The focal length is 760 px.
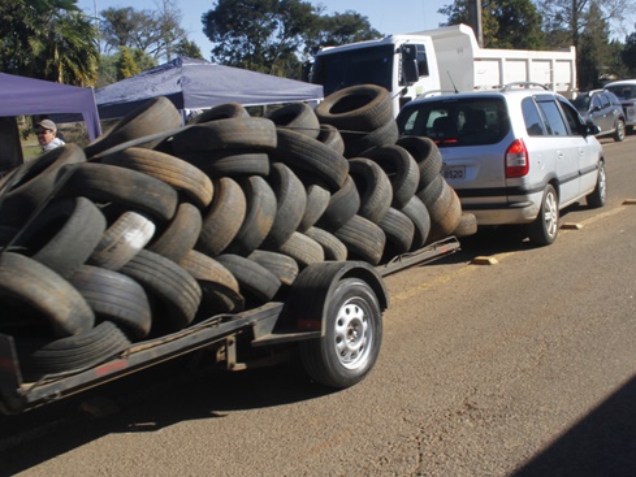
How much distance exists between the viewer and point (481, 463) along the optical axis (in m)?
3.89

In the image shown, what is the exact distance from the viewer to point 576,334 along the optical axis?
5.76 meters

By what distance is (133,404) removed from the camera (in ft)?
16.8

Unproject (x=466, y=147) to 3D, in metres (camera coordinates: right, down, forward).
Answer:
(1.68, -1.03, 8.54)

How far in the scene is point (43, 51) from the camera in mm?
23907

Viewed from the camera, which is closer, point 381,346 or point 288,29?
point 381,346

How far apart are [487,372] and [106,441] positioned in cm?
250

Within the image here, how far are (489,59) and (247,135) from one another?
1503cm

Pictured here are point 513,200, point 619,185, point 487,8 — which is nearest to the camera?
point 513,200

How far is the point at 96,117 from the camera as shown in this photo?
12545 mm

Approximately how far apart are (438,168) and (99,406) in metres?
3.35

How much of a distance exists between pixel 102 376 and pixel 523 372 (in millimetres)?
2787

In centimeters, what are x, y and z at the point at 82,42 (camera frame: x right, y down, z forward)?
(-744, -622, 2431)

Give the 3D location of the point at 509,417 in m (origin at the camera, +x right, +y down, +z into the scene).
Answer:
(1.12, 1.05, 4.40)

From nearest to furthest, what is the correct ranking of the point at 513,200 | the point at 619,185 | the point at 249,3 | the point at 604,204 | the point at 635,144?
the point at 513,200
the point at 604,204
the point at 619,185
the point at 635,144
the point at 249,3

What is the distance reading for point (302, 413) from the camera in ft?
15.5

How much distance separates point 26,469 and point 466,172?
5.72m

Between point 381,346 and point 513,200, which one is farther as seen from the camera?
point 513,200

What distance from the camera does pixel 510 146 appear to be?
831 cm

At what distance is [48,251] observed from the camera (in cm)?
376

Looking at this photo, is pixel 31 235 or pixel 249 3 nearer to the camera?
pixel 31 235

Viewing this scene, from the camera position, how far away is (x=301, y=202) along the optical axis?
16.5ft

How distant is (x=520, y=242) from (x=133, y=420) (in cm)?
592
